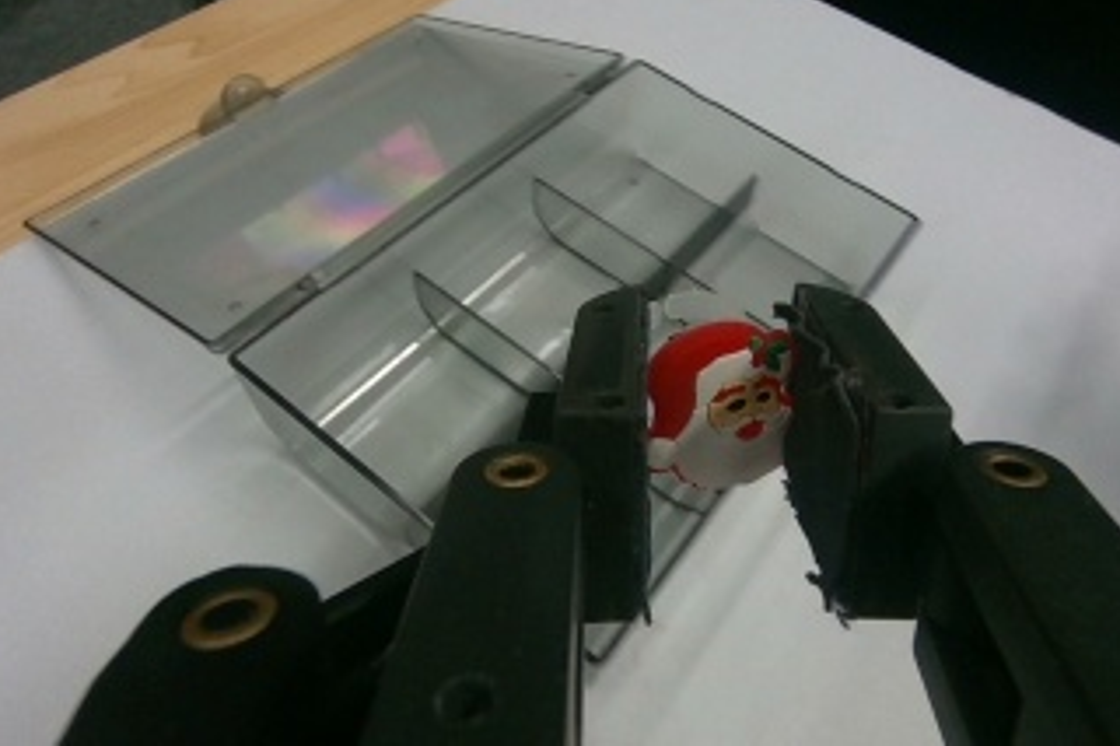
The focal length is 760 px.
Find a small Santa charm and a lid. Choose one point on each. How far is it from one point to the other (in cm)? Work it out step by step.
Small Santa charm: pixel (722, 365), depth ≈ 8.5 cm
Lid: pixel (229, 229), depth ≈ 27.0 cm
Offset in the image plane ≈ 16.2 cm
Depth offset = 27.0 - 8.5 = 18.5 cm
Total distance = sqrt(offset in the image plane^2 + depth offset^2) = sqrt(16.2^2 + 18.5^2) = 24.6 cm
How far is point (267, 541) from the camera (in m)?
0.21
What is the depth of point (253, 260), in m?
0.26
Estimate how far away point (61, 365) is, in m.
0.23
